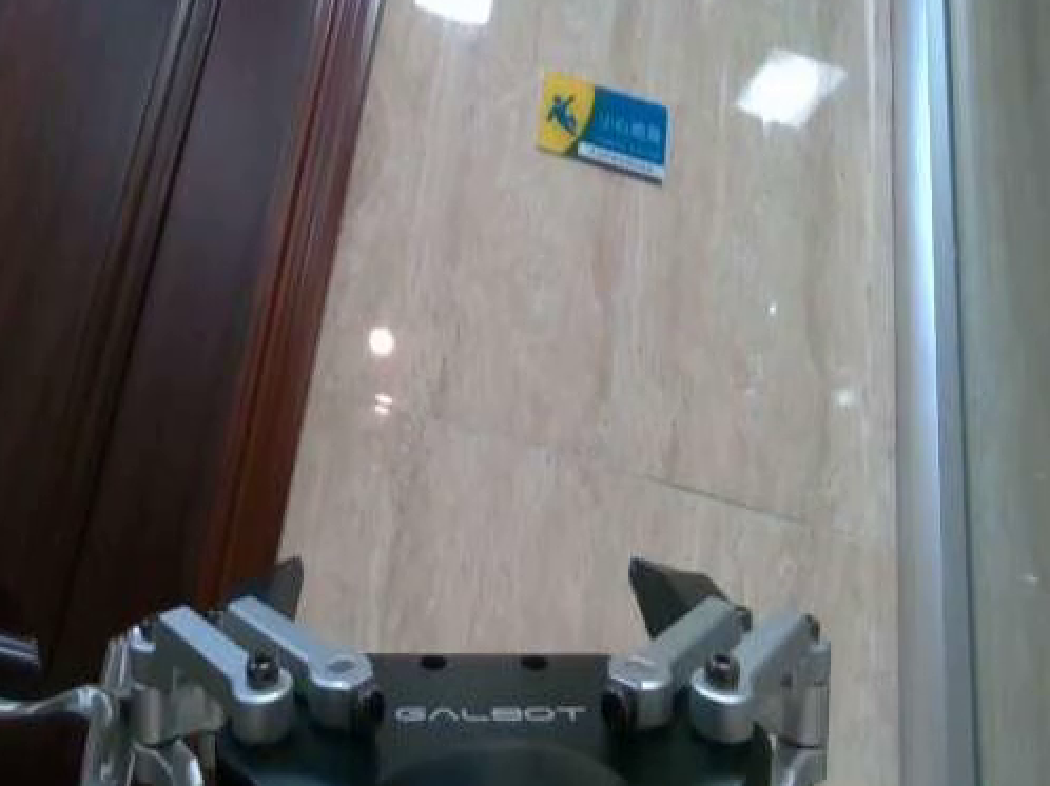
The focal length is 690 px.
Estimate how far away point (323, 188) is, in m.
0.58
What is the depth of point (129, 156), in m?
0.69
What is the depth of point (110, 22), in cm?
72.5
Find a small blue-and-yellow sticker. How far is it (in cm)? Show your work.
Location: (610, 129)
Edges: (540, 108), (666, 144)
Size in pixels = √((666 - 540)² + (144 - 108)²) = 131 px
Real size ≈ 12.2 cm
Depth = focal length × real size / size in pixels = 690 × 12.2 / 131 = 64.3 cm
